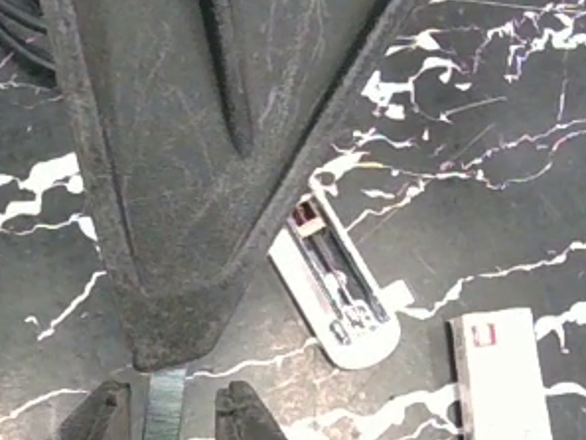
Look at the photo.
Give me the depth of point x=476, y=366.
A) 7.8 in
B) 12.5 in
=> B
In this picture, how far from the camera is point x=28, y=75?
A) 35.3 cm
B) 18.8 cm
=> A
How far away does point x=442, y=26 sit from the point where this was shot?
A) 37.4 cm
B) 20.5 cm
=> A
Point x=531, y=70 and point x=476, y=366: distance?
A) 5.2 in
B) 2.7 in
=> A
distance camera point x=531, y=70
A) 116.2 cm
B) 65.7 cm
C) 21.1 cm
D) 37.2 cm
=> D
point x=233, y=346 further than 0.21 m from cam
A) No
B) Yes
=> B
